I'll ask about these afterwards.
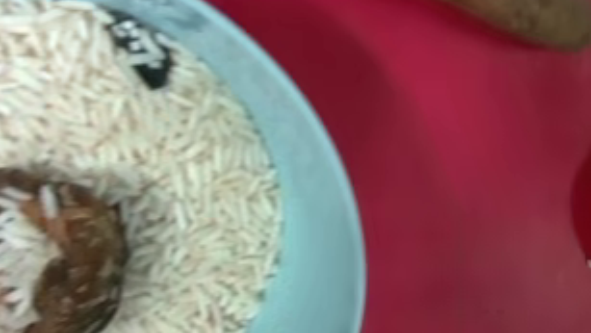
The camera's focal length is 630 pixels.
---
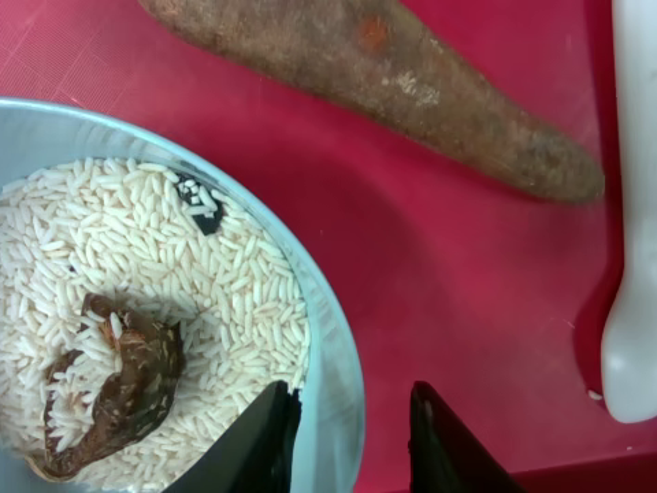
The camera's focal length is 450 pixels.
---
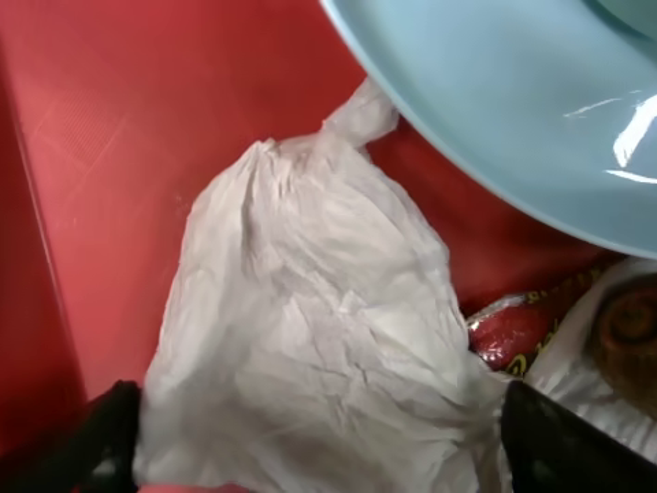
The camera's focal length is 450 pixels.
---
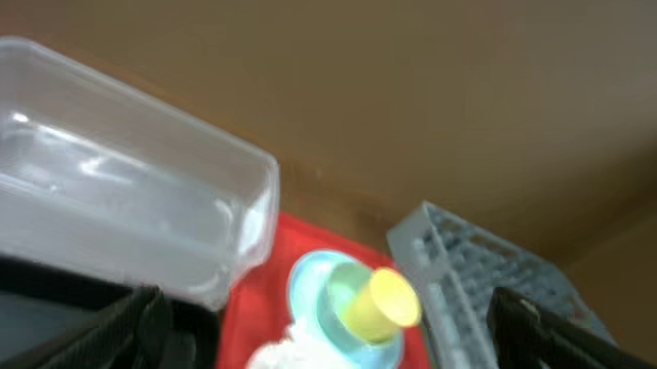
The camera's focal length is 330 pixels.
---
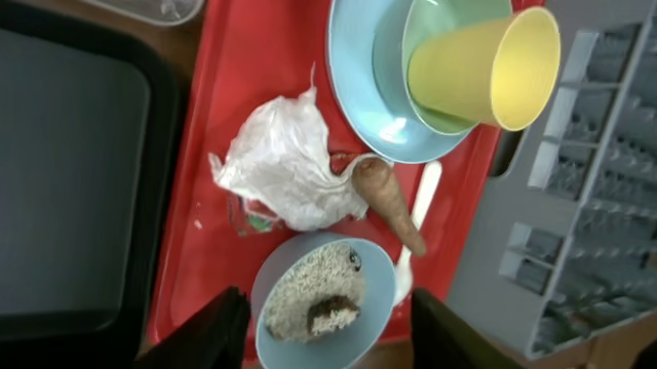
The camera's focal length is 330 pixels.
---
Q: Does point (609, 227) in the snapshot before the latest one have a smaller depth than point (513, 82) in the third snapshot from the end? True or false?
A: False
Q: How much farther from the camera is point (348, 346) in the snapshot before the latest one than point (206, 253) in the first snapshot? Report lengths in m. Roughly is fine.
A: 0.26m
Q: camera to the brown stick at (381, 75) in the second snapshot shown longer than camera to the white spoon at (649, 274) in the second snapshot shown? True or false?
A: False
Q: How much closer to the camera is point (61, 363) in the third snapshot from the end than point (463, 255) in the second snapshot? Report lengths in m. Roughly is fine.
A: 0.03m
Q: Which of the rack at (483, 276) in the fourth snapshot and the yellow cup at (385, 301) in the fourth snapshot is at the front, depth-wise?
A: The yellow cup
